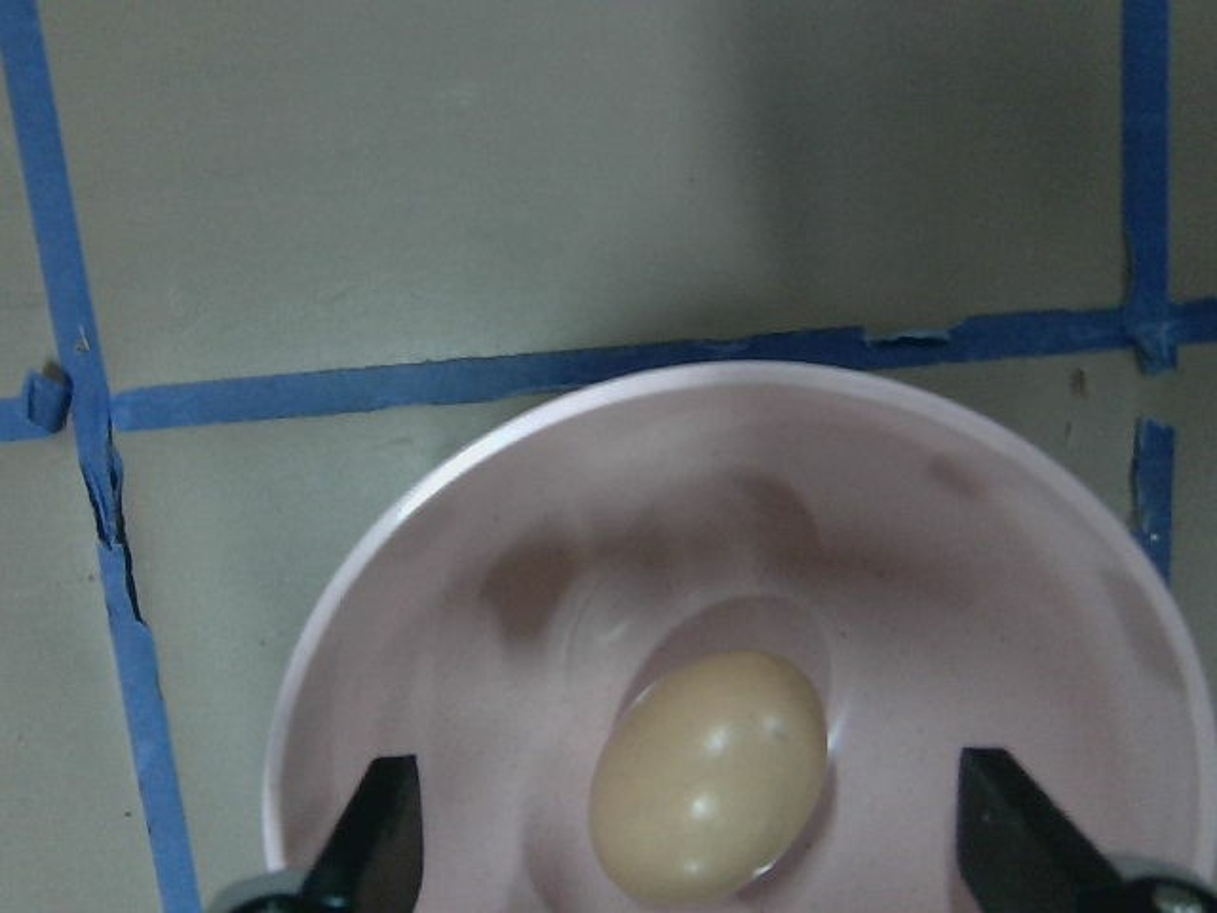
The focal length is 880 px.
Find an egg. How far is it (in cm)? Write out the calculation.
Location: (708, 780)
Opposite edges: (624, 714), (791, 840)
Size in the image = sqrt((791 - 624)^2 + (840 - 714)^2) = 209 px
True size ≈ 4.2 cm
Distance from the camera = focal length * true size / size in the image = 880 * 4.2 / 209 = 17.7 cm
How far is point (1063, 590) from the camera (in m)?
0.15
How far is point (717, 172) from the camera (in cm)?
18.9
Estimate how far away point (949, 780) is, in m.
0.18
